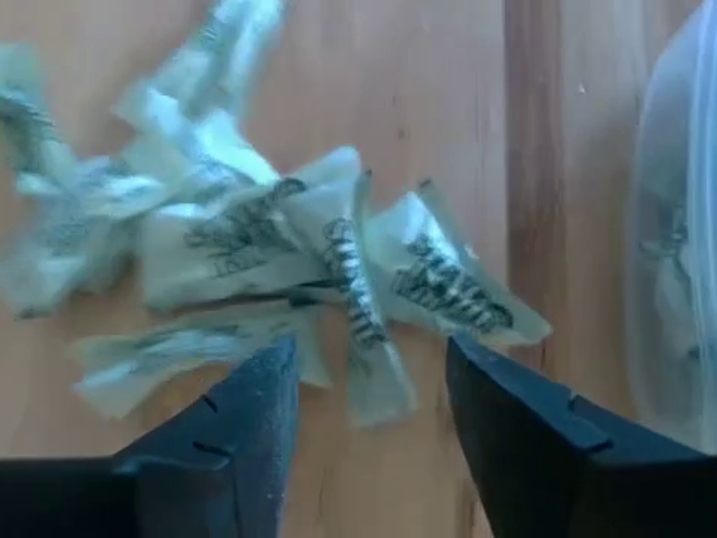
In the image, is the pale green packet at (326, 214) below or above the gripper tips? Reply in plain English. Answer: The pale green packet at (326, 214) appears above the gripper tips in the image.
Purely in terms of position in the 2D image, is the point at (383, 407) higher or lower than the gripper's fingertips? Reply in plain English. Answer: The point at (383, 407) is lower in the 2D image.
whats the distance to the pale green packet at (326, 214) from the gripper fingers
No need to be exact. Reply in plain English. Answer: roughly 4 centimetres
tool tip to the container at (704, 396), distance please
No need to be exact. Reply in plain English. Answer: Close to 7 centimetres.
